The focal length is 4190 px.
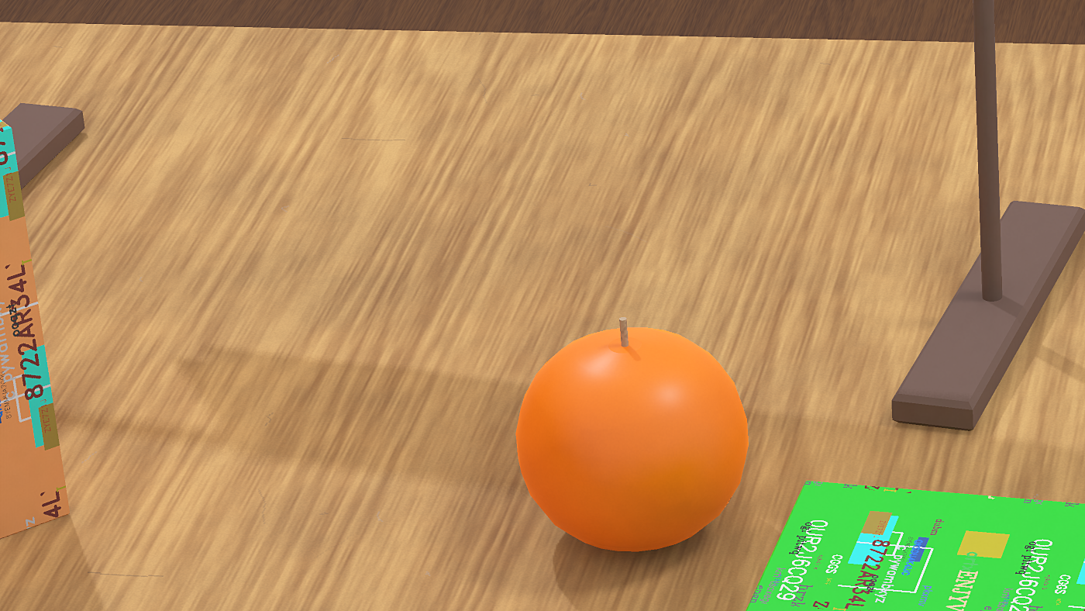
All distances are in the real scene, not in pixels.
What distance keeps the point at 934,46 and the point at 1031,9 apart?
213.6 cm

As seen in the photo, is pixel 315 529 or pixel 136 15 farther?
pixel 136 15

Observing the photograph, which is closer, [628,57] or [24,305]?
[24,305]

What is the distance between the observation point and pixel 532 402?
55.85 inches

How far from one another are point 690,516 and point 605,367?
0.058 m

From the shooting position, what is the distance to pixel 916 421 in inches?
58.94

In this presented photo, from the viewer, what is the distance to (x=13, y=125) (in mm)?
1756

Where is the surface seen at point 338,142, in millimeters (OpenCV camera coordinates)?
(-85, -68, 1745)

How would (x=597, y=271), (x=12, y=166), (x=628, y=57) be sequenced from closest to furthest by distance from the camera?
1. (x=12, y=166)
2. (x=597, y=271)
3. (x=628, y=57)

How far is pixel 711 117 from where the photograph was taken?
173.8 cm

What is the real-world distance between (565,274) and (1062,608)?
1.253 feet

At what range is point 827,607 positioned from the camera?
1300mm

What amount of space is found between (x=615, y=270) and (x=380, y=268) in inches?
3.67

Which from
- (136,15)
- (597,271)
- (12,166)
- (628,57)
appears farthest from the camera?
(136,15)

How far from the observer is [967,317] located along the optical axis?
1543 mm

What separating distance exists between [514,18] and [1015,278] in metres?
2.423

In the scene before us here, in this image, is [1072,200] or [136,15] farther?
[136,15]

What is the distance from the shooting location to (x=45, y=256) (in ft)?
5.487

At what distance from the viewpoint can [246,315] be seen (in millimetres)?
1614

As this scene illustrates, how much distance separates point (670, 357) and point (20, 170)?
1.344 feet

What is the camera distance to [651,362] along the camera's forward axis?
4.618 ft

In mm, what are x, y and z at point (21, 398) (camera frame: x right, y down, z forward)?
(-182, 32, 1461)

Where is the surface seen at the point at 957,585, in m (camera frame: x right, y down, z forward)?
(0.129, 0.087, 1.306)
